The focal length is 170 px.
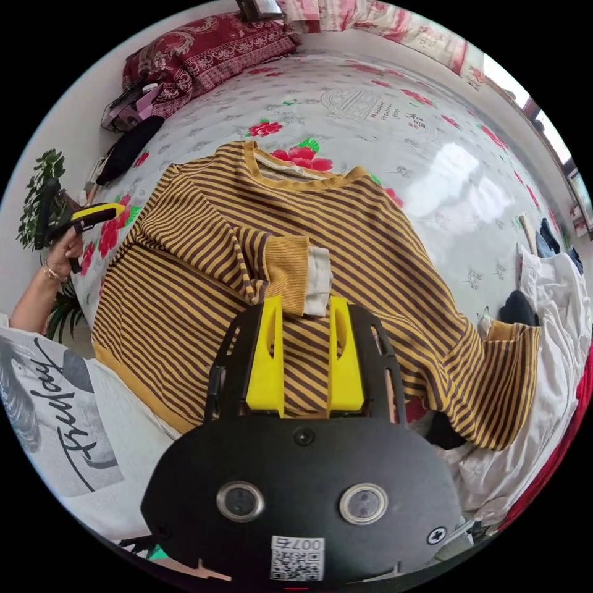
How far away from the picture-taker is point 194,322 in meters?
0.217

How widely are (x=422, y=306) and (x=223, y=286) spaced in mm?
265

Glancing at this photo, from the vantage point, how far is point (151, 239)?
232 mm

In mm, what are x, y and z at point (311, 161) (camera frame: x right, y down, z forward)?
(22, -243, 240)

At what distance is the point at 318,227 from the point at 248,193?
4.87 inches

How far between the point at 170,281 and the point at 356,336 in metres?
0.279

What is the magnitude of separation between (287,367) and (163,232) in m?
0.293

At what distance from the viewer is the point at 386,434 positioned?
0.136 feet

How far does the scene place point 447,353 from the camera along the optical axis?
0.169 metres

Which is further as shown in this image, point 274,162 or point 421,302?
point 274,162

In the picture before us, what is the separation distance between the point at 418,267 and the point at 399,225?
0.065m

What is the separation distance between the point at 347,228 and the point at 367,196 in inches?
2.71

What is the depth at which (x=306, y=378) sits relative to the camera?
189 mm

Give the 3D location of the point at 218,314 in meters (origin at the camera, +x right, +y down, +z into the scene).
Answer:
(-0.104, 0.016, 0.212)

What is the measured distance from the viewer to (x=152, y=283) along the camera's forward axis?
23.3cm

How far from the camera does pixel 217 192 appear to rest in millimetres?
236

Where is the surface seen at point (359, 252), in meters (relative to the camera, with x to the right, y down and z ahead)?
(0.079, -0.064, 0.209)

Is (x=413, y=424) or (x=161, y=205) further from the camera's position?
(x=161, y=205)

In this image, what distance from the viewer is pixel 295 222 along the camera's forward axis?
8.57 inches

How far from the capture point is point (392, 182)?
8.91 inches
